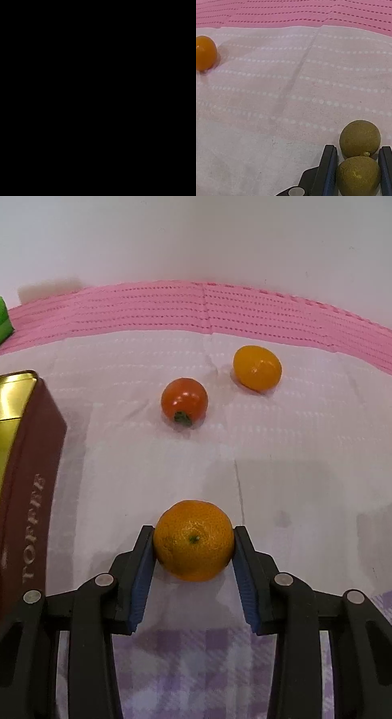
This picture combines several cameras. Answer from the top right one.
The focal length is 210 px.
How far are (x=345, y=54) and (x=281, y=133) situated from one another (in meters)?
0.092

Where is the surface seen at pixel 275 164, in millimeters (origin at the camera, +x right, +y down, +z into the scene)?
(-14, 42, 132)

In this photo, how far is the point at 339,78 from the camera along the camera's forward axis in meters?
0.168

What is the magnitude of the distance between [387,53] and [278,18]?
0.465ft

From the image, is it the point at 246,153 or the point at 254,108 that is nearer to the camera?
the point at 246,153

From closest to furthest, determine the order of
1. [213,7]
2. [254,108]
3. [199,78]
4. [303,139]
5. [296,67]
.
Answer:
[303,139]
[254,108]
[296,67]
[199,78]
[213,7]

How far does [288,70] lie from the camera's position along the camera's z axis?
18.5 centimetres

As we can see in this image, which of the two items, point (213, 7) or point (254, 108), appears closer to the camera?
point (254, 108)

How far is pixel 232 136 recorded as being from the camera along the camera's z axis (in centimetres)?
15.3

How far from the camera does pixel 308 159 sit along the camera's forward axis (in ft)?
0.425

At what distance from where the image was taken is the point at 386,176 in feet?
0.273

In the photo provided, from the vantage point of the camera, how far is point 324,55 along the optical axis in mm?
189

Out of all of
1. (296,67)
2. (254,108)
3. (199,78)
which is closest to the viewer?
(254,108)

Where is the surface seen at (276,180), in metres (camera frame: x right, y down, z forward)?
(-0.013, 0.050, 0.125)

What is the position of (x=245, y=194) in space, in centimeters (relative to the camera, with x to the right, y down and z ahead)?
(-3.4, 5.9, 12.3)

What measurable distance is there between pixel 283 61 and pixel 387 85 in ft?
0.310

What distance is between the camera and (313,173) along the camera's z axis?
95 millimetres

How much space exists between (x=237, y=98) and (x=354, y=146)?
10.8 centimetres

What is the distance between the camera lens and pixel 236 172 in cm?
13.4

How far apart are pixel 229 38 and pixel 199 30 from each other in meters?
0.080

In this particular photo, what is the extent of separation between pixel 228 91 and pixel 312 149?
0.095 m

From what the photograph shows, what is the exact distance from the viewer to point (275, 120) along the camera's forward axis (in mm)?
154
